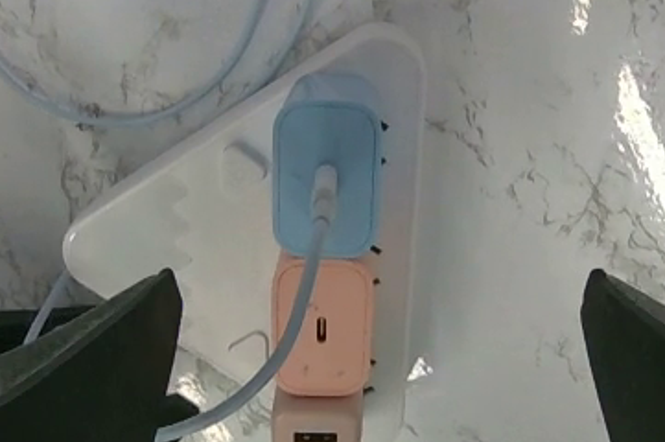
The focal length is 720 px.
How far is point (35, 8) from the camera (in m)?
0.265
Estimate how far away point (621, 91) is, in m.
0.237
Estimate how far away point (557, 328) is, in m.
0.267
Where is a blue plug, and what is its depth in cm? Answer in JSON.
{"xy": [326, 124], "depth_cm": 17.9}
